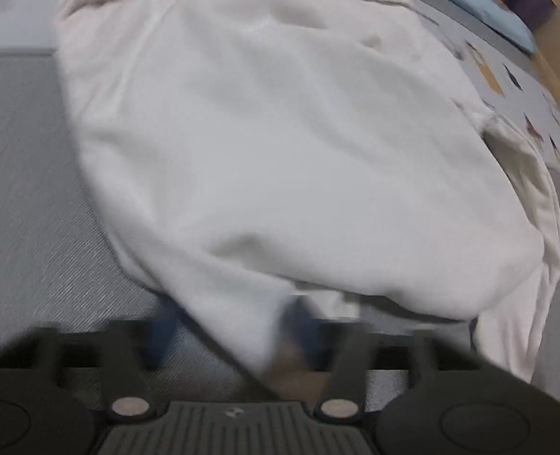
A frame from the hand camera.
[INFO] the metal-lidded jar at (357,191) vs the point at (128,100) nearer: Not visible.
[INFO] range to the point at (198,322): 14.8 centimeters.
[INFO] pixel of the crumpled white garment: (270,127)
